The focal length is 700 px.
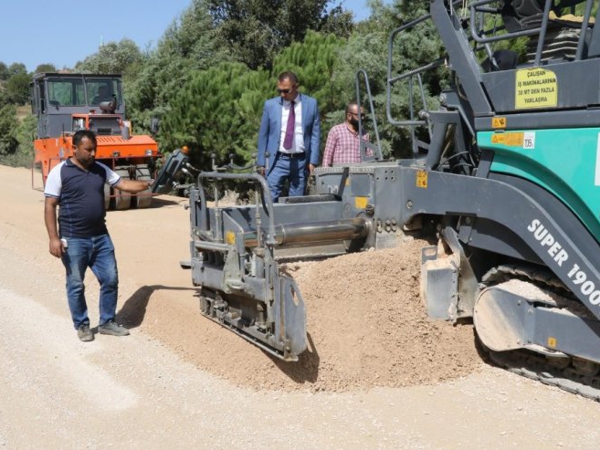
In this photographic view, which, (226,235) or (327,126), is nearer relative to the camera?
(226,235)

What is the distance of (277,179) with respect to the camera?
680 centimetres

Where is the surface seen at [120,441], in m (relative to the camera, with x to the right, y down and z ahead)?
(-1.02, 1.23, 3.97)

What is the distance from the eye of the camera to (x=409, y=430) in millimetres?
4004

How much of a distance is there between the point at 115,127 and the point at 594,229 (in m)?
13.4

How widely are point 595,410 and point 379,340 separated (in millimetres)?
1410

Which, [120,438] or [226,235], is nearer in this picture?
[120,438]

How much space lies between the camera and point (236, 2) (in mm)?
31732

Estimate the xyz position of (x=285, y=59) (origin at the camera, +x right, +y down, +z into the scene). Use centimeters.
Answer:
(-29, -328, 1395)

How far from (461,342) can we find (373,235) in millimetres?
1131

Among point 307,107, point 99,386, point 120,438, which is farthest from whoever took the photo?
point 307,107

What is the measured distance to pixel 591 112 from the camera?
3.92 meters

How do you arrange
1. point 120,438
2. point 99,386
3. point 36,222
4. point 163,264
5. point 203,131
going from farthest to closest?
point 203,131 → point 36,222 → point 163,264 → point 99,386 → point 120,438

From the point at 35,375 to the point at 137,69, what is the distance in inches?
944

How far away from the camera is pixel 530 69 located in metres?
4.26

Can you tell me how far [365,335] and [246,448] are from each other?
4.40ft

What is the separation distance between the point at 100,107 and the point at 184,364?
12.4 m

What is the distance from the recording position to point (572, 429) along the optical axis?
13.1ft

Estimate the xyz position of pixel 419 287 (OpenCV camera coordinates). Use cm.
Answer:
(87, 45, 514)

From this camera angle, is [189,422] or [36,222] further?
[36,222]

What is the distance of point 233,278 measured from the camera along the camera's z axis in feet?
16.8

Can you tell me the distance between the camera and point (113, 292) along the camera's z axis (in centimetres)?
604

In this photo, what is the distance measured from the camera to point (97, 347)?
568 cm
